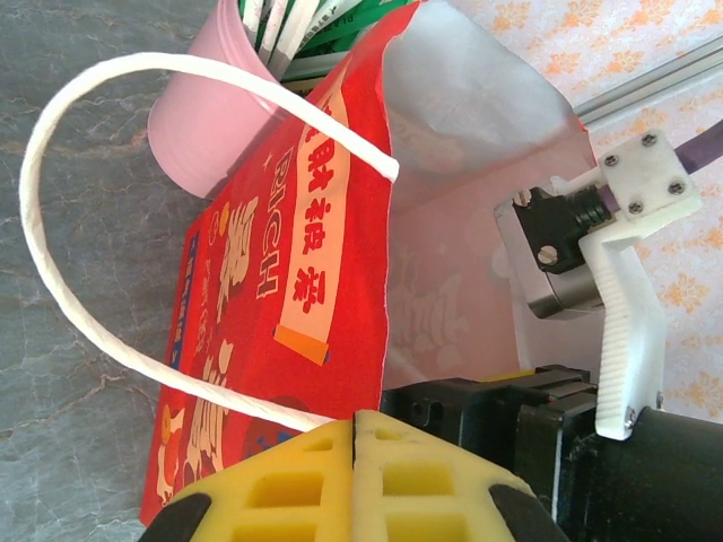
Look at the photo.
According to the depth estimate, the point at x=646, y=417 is 115 millimetres from the camera.
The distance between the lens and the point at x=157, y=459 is 282 millimetres.
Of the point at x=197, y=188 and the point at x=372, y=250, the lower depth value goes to the point at x=372, y=250.
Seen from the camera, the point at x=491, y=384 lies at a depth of 115 millimetres.
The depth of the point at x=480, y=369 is 237 millimetres.
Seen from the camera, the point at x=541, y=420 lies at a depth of 97 millimetres.
